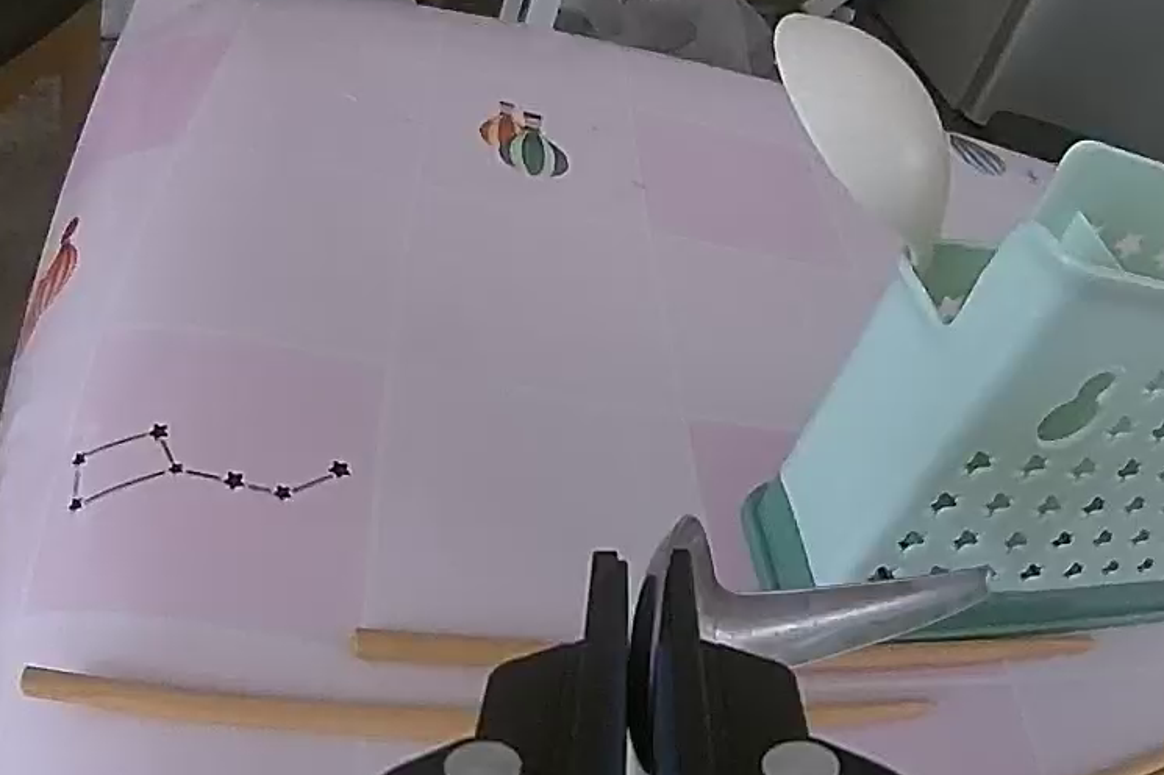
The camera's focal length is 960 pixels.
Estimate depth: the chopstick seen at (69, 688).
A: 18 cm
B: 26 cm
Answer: A
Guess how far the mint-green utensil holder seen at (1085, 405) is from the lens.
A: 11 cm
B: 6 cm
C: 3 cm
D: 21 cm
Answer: D
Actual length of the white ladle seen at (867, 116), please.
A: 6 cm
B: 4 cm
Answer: A
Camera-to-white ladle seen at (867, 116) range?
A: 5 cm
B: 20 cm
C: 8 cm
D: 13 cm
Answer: B
